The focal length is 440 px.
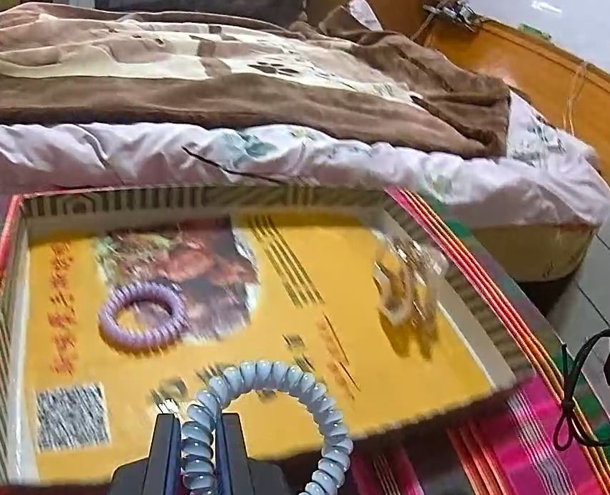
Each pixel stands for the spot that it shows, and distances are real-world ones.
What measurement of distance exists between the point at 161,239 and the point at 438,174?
0.630m

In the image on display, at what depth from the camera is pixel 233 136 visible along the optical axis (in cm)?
66.8

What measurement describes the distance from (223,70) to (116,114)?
431 millimetres

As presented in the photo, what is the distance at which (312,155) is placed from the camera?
690 millimetres

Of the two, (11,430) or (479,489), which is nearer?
(11,430)

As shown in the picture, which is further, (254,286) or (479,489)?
(254,286)

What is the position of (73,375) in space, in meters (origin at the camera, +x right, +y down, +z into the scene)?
(-0.126, 0.069, 0.210)

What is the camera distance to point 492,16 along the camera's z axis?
1.821 metres

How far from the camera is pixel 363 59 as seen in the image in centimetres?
167.6

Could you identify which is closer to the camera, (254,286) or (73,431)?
(73,431)

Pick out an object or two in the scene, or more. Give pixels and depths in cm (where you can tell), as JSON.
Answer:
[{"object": "purple spiral hair tie", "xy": [142, 312]}, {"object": "pale blue spiral hair tie", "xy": [278, 377]}, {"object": "shallow yellow box lid", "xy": [436, 377], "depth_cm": 28.8}]

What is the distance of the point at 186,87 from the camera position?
812 millimetres

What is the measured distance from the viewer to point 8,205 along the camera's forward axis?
1.062 feet

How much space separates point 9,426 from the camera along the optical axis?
169 millimetres

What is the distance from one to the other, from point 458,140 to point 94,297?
981 mm

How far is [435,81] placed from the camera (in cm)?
147.2

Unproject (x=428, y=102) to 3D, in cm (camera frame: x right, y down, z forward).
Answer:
(38.7, -43.8, 125.4)

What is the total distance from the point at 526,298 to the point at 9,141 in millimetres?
689
